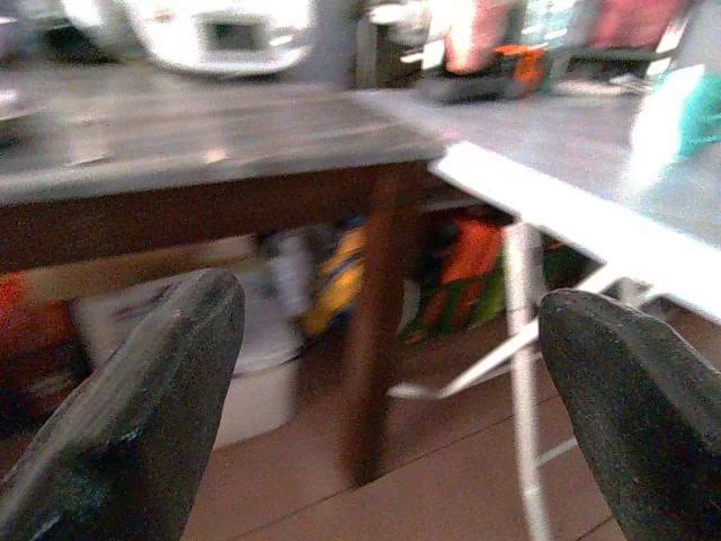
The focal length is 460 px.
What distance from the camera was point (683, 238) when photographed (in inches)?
13.84

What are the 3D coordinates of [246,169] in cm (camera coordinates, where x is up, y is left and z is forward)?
(9.4, 11.0, 42.8)

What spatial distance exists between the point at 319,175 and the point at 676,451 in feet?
1.454

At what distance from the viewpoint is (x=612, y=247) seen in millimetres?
368

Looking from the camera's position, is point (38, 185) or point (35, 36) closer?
point (38, 185)

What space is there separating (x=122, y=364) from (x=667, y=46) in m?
1.399

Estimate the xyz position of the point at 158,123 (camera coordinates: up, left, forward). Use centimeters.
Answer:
(16.8, 23.5, 51.8)

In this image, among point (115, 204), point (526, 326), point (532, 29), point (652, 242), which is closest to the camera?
point (652, 242)

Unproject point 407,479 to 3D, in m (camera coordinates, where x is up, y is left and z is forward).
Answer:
(-0.424, -0.089, 0.917)

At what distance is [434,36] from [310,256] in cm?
53.5

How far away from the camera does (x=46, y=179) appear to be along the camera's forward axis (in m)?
0.370

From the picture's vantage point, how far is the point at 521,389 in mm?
759

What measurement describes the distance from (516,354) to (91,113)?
2.288ft

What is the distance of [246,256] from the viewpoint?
1046 mm

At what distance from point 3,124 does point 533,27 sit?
849mm

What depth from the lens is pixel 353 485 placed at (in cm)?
89.5

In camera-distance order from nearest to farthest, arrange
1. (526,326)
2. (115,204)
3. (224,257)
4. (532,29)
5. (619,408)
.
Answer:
1. (619,408)
2. (115,204)
3. (526,326)
4. (532,29)
5. (224,257)

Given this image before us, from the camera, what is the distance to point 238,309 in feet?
0.319

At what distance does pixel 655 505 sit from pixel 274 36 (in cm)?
83.5

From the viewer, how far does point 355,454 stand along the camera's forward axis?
846mm

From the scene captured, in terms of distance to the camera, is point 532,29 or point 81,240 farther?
point 532,29

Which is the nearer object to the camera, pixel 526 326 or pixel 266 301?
pixel 526 326

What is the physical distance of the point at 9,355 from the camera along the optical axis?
2.933 ft
